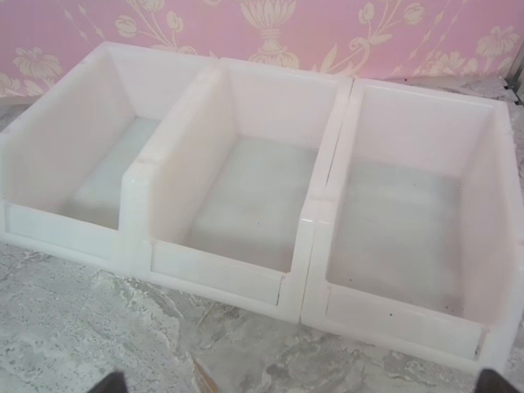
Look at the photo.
Q: Where is the containers at (x=218, y=275) left-right relative to the gripper fingers, and how far (centimetres)? Use a full sentence.
A: Relative to the jaws, the side-to-side position of the containers at (x=218, y=275) is 5.0 centimetres to the left.
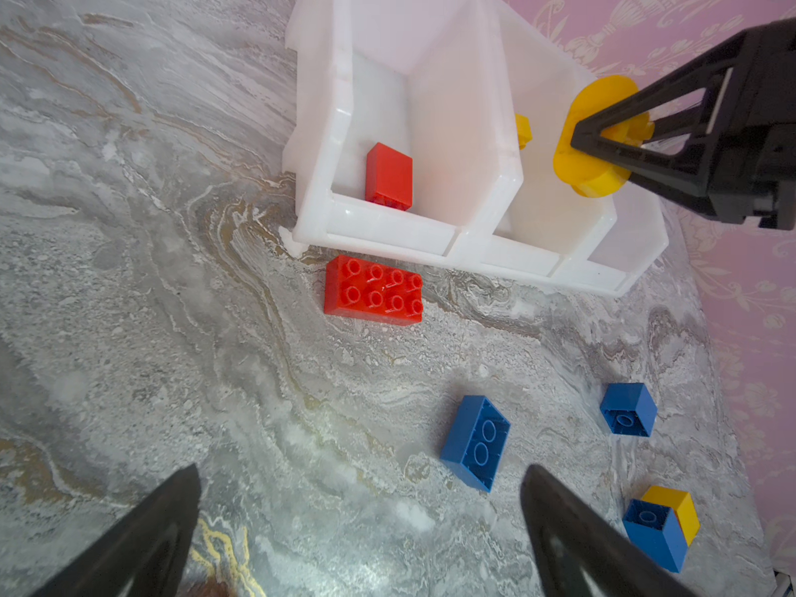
Q: Where is the long red studded brick at (x=372, y=292) left-right relative to the gripper fingers, and how far (centimetres)? Use a full sentence.
A: Relative to the jaws, the side-to-side position of the long red studded brick at (x=372, y=292) is 0.9 centimetres to the right.
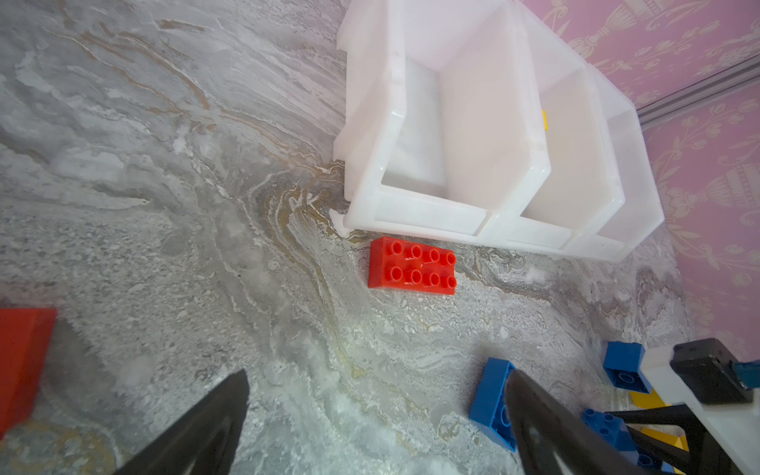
Q: Where is the bins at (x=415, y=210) left-right relative to the gripper fingers, and how far (centimetres)? Use a full sentence.
A: Relative to the jaws, the side-to-side position of the bins is 2.6 centimetres to the right.
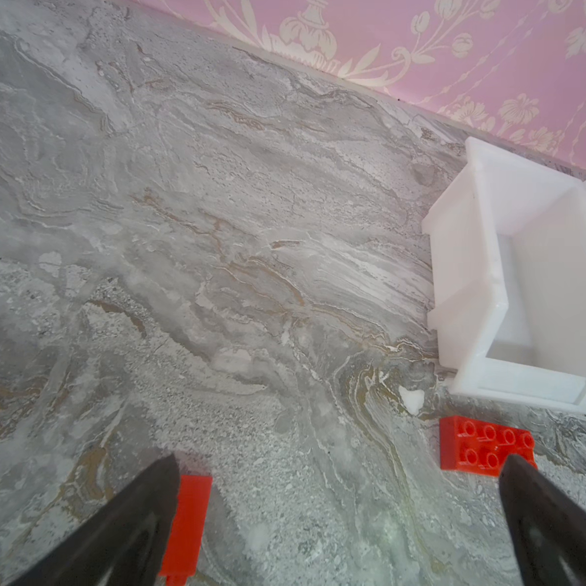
Q: Where is the small red brick at (x=186, y=527) left-right relative to the gripper fingers, and how far (centimetres)? Use a full sentence.
A: Relative to the jaws, the side-to-side position of the small red brick at (x=186, y=527) is 7.3 centimetres to the left.
